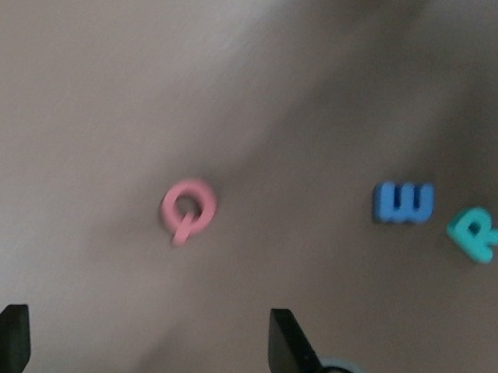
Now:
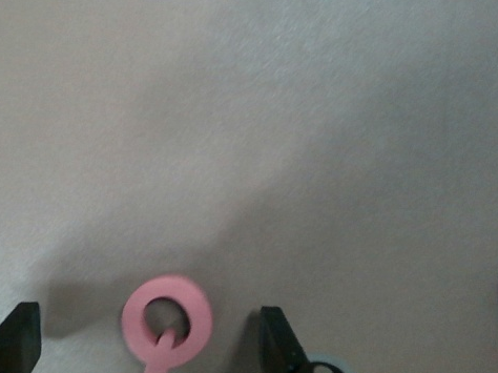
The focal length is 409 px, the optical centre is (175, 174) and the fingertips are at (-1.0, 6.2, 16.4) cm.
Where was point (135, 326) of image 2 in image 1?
[170, 210]
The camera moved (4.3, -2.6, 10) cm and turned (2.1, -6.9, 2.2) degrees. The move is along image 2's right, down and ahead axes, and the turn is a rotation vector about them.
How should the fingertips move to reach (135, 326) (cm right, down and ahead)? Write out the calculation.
Same point in image 1: (170, 210)
Lens distortion: small
Corrected for the turn = (170, 210) rotated by (-2.1, 6.9, -2.2) degrees = (221, 225)
Disparity in y = 225 − 326 = -101 px
Pixels from centre = 225 − 174 = 51 px
Depth = (focal length × move down − pixels from centre × move ahead) ÷ disparity = (409 × (-2.6) − 51 × 10) ÷ (-101) = (-1063.4 − 510) ÷ (-101) = -1573.4 ÷ (-101) = 15.6 cm
Right of the camera = (x − centre x) × depth ÷ focal length = (135 − 175) × 15.6 ÷ 409 = -1.5 cm
Down from the camera = (y − centre y) × depth ÷ focal length = (326 − 174) × 15.6 ÷ 409 = 5.8 cm
Offset = (right, down, depth) − fingertips = (-1.5, 5.8, 15.6) − (-1.0, 6.2, 16.4) = (-0.5, -0.4, -0.8) cm
Is that point where the fingertips would close? yes
